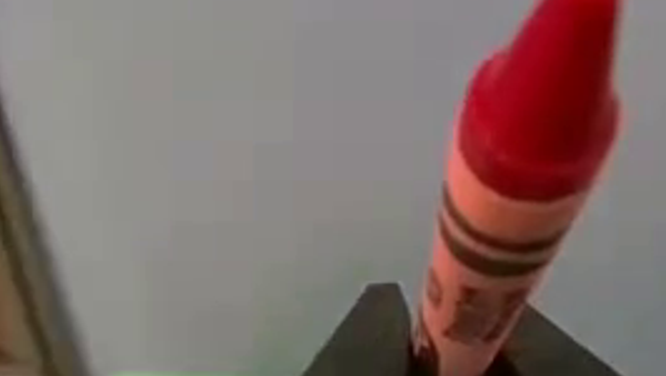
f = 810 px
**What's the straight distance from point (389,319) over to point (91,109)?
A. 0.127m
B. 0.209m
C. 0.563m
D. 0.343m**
B. 0.209m

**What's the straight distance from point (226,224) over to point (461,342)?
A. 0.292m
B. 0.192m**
B. 0.192m

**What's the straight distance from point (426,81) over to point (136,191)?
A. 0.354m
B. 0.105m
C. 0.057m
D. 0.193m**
B. 0.105m

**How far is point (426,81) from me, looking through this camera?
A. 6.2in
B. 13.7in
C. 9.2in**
C. 9.2in

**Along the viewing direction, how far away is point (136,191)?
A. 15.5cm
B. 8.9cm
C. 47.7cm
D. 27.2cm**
D. 27.2cm

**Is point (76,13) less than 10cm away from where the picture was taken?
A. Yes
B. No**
B. No

